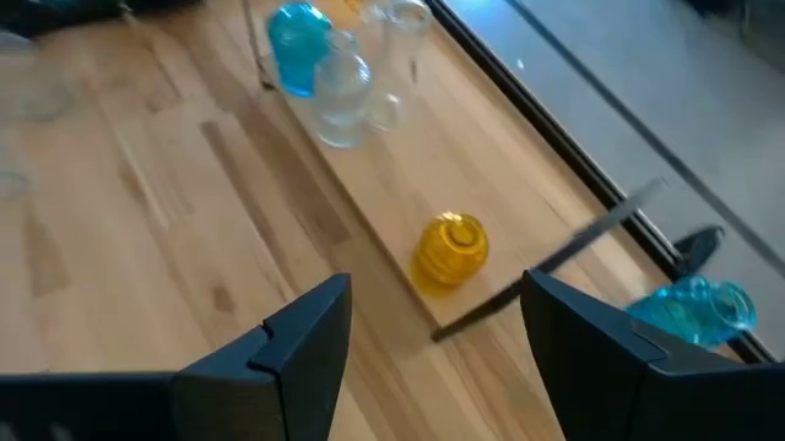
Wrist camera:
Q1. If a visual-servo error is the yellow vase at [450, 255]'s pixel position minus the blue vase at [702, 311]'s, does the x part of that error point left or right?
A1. left

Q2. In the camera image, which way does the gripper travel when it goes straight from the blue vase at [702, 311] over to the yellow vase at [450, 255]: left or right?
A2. left

